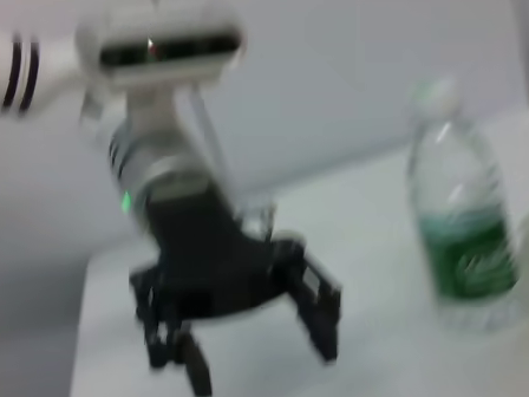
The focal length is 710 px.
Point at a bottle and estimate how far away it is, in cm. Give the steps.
Pixel: (454, 174)
Edge pixels: (435, 82), (482, 330)
Size in pixels = √((482 - 435)² + (330 - 82)²) = 252 px
Physical size ≈ 17.5 cm
Distance = focal length × physical size / size in pixels = 710 × 17.5 / 252 = 49.3 cm
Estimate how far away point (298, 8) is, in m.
0.853
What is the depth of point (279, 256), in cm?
38.3
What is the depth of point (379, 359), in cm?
51.3
